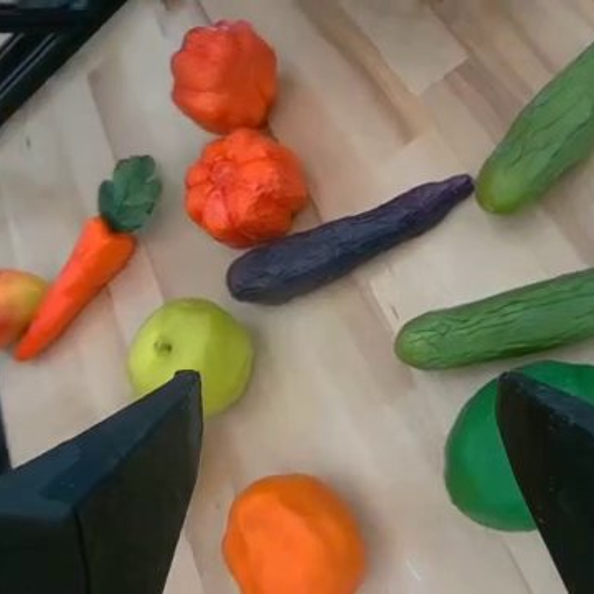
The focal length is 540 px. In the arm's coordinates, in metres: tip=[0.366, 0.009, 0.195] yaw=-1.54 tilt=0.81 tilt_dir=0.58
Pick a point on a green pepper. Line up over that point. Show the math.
Green pepper: pixel (479, 472)
Where the gripper would land: (515, 439)
Gap right in the image ~ -0.010 m
Gap up in the image ~ -0.017 m
Image right, in the arm's axes = (cos(yaw), sin(yaw)) = (cos(-1.54), sin(-1.54)) = (0.031, -1.000)
Image up, in the arm's axes = (-sin(yaw), cos(yaw)) = (1.000, 0.031)
Move = gap right * image right + gap up * image up = -0.010 * (0.031, -1.000) + (-0.017) * (1.000, 0.031) = (-0.017, 0.009) m
Target = tip + move = (0.366, 0.009) + (-0.017, 0.009) = (0.349, 0.018) m
Length of the move = sqrt((-0.017)**2 + 0.009**2) = 0.019 m
Lined up to begin with (within 0.02 m)? 0.019 < 0.02, so yes
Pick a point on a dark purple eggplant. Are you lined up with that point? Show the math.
Dark purple eggplant: pixel (284, 269)
Where the gripper would land: (515, 439)
Gap right in the image ~ -0.122 m
Gap up in the image ~ 0.105 m
Image right, in the arm's axes = (cos(yaw), sin(yaw)) = (cos(-1.54), sin(-1.54)) = (0.031, -1.000)
Image up, in the arm's axes = (-sin(yaw), cos(yaw)) = (1.000, 0.031)
Move = gap right * image right + gap up * image up = -0.122 * (0.031, -1.000) + 0.105 * (1.000, 0.031) = (0.101, 0.125) m
Target = tip + move = (0.366, 0.009) + (0.101, 0.125) = (0.467, 0.134) m
Length of the move = sqrt(0.101**2 + 0.125**2) = 0.161 m
Lined up (within 0.02 m)? 0.161 >= 0.02, so no
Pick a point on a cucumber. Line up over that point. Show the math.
Cucumber: pixel (563, 311)
Where the gripper would land: (515, 439)
Gap right in the image ~ 0.033 m
Gap up in the image ~ 0.058 m
Image right, in the arm's axes = (cos(yaw), sin(yaw)) = (cos(-1.54), sin(-1.54)) = (0.031, -1.000)
Image up, in the arm's axes = (-sin(yaw), cos(yaw)) = (1.000, 0.031)
Move = gap right * image right + gap up * image up = 0.033 * (0.031, -1.000) + 0.058 * (1.000, 0.031) = (0.059, -0.031) m
Target = tip + move = (0.366, 0.009) + (0.059, -0.031) = (0.425, -0.022) m
Length of the move = sqrt(0.059**2 + (-0.031)**2) = 0.067 m
Lined up to begin with (within 0.02 m)? 0.067 >= 0.02, so no
